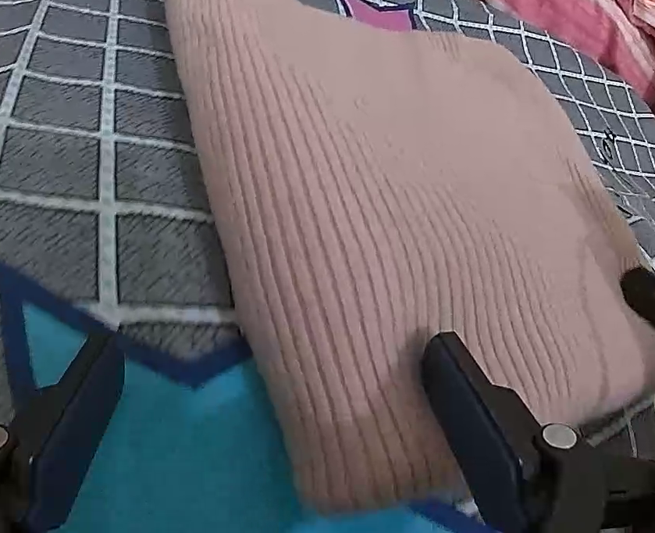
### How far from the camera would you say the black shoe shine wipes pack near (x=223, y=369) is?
The camera can't see the black shoe shine wipes pack from here.

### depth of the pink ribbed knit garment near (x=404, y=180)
The pink ribbed knit garment near (x=404, y=180) sits about 16.2 centimeters away.

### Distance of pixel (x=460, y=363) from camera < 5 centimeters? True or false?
False

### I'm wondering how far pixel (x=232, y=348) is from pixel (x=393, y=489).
6.1 centimeters

